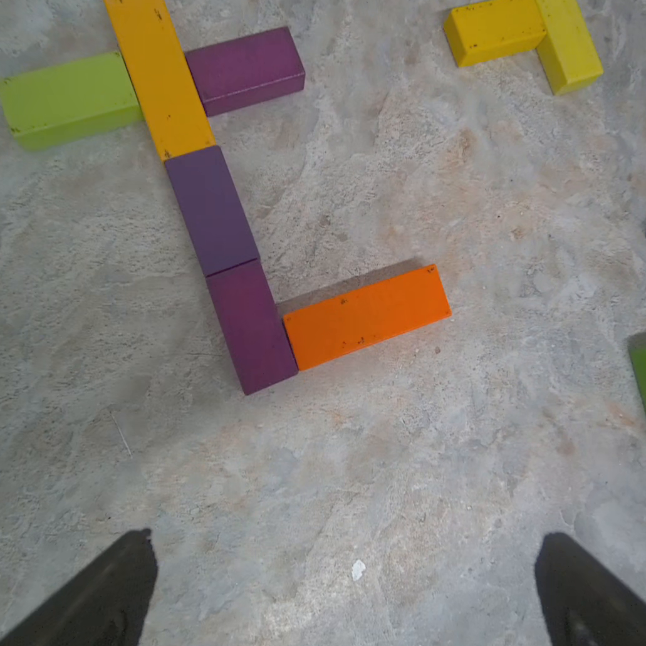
Tell me which way, left or right, the TCP should go for the orange foot block at pixel x=392, y=307.
right
In the direction the gripper is pointing, how far off is the purple crossbar block at pixel x=254, y=333? No need to be exact.
around 117 mm
Which way should I jog the tool to line it up with the purple crossbar block at pixel x=254, y=333, left or right?
left
Approach-axis distance from fingertips to the orange foot block at pixel x=392, y=307, please. No need to be exact.
around 134 mm
